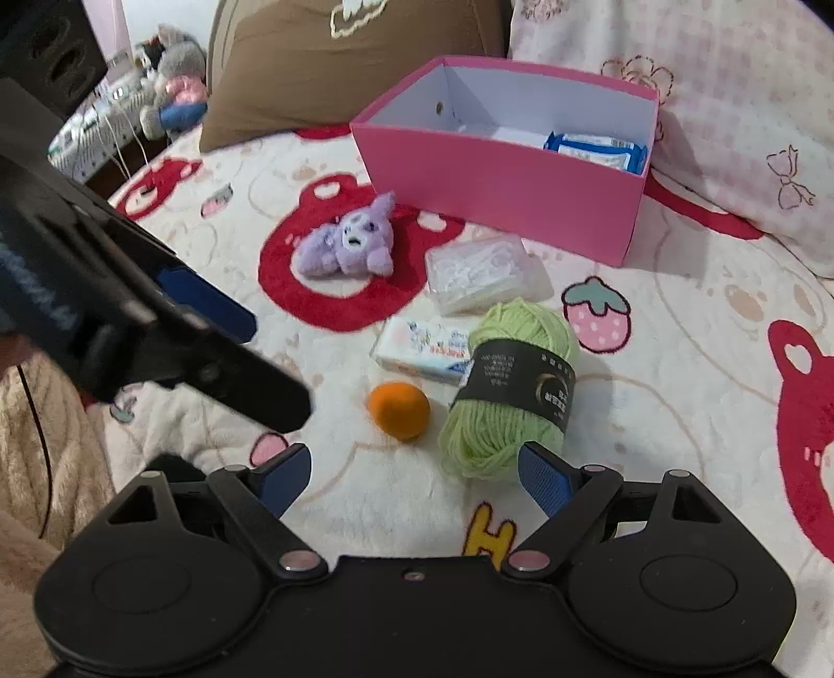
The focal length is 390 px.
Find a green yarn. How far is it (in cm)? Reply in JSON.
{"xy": [513, 386], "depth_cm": 19.2}
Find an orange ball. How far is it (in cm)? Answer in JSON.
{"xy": [399, 416], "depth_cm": 23.8}
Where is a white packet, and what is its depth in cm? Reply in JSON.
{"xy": [425, 350], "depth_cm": 26.6}
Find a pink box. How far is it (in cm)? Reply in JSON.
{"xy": [500, 204], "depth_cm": 30.1}
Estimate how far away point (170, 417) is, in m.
0.29
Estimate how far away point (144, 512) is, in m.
0.07
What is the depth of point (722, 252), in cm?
26.2
